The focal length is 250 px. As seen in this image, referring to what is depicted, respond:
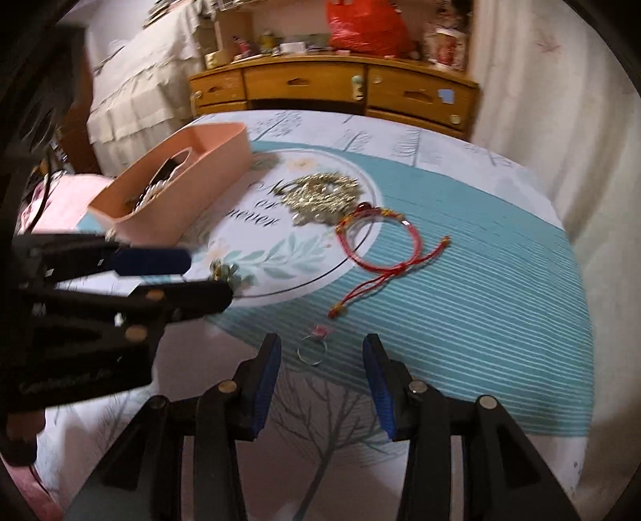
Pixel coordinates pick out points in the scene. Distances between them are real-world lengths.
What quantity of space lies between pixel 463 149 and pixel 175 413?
0.401 metres

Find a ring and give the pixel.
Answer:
(313, 351)

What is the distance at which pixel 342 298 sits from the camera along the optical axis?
15.3cm

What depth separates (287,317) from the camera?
0.147 m

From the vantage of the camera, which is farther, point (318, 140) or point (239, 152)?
point (318, 140)

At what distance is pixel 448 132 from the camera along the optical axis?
2.026ft

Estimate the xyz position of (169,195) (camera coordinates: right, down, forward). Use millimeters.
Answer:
(-123, -65, 163)

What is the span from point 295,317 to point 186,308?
0.221 ft

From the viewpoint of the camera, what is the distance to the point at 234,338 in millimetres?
140

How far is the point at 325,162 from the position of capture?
0.245m

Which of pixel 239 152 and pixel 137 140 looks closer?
pixel 239 152

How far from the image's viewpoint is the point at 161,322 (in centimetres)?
7.9

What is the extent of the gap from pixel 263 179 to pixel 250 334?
6.39 inches

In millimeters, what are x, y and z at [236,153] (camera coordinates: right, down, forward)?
(-87, -126, 219)

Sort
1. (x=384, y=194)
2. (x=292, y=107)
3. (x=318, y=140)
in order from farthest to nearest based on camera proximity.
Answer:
(x=292, y=107) > (x=318, y=140) > (x=384, y=194)

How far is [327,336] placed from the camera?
13.9cm

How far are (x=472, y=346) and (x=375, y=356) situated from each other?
7.8 centimetres

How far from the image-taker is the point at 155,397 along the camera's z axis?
0.210ft
